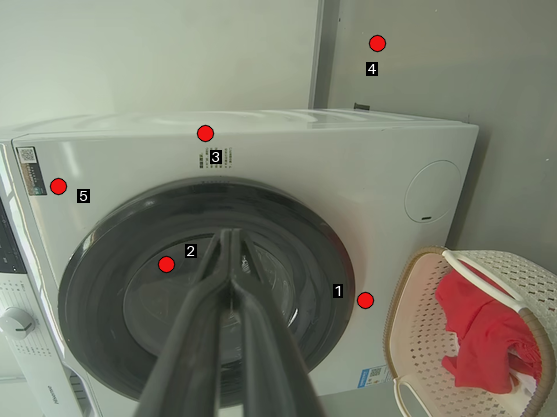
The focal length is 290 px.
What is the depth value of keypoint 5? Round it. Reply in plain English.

0.37 m, roughly.

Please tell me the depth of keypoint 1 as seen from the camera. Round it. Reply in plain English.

Keypoint 1 sits about 0.56 m away.

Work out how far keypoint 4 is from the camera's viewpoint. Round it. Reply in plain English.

Around 0.81 m.

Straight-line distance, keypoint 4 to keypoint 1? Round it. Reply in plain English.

I'd say 0.66 m.

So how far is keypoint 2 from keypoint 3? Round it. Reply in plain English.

Roughly 0.22 m.

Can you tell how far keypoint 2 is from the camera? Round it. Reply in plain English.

Estimated at 0.45 m.

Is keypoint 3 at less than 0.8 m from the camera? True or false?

True.

